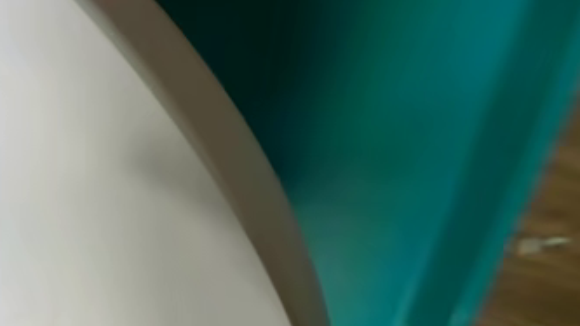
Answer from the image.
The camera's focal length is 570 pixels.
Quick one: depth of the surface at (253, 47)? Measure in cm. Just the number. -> 15.8
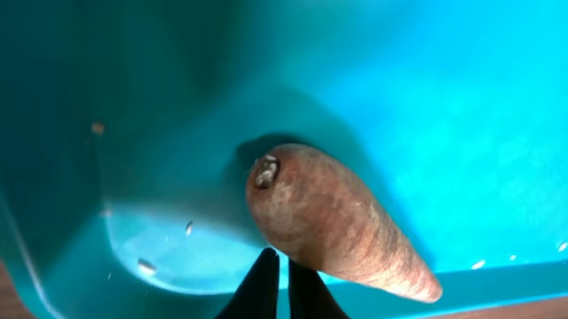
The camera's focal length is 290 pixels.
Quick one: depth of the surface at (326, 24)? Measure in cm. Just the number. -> 6.3
